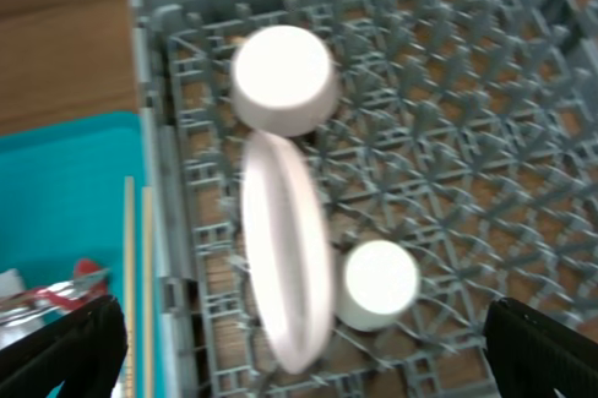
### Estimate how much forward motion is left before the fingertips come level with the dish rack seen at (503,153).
344 millimetres

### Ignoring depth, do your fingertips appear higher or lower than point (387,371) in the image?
higher

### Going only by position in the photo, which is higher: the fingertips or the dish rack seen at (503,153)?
the dish rack seen at (503,153)

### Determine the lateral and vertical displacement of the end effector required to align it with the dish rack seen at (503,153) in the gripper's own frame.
219 millimetres right, 91 millimetres down

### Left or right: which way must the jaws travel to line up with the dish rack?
right

